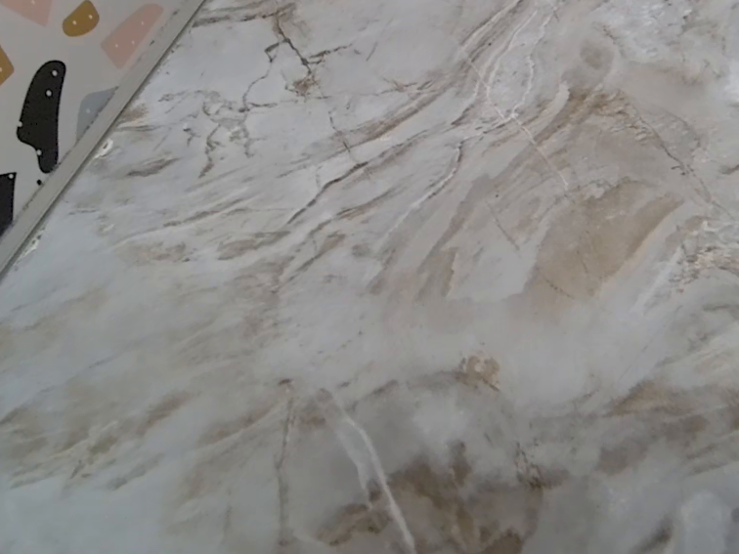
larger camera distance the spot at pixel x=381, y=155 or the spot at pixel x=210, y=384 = the spot at pixel x=381, y=155
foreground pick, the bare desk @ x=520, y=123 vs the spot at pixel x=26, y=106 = the bare desk @ x=520, y=123
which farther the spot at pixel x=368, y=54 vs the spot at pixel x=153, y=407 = the spot at pixel x=368, y=54
